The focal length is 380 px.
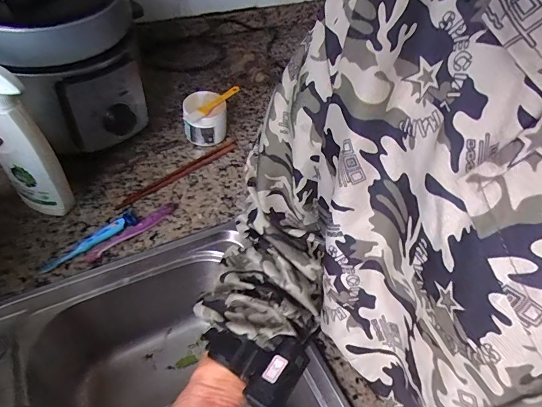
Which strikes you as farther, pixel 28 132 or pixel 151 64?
pixel 151 64

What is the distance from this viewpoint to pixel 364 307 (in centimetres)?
27.7

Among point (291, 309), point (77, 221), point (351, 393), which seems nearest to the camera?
point (291, 309)

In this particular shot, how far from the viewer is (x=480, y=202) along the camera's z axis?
16.8cm

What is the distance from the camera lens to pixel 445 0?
19.0 centimetres

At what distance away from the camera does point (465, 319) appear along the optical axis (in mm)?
189

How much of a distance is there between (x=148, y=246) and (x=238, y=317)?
256mm

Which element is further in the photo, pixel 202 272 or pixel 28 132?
pixel 202 272

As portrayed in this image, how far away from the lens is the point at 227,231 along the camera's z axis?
0.591m

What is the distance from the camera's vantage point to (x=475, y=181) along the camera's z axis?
0.169m

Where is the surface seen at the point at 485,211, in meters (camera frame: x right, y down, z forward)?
(0.092, 0.003, 0.167)

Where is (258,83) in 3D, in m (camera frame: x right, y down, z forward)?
(-0.030, -0.268, 0.856)

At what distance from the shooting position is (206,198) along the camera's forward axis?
2.095 ft

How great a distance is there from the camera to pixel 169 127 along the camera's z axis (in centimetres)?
74.2

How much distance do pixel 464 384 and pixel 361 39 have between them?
19.7 cm

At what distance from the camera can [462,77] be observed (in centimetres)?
18.4

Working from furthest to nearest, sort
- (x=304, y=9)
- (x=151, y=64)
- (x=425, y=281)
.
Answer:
(x=304, y=9) > (x=151, y=64) > (x=425, y=281)

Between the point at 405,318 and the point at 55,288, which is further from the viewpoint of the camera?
the point at 55,288

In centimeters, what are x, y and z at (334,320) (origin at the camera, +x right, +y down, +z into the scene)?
(4.7, 8.7, 28.6)

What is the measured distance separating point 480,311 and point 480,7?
5.49 inches

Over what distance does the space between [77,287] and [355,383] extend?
0.385 meters

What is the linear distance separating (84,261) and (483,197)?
0.520 meters

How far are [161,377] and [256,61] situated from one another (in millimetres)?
693
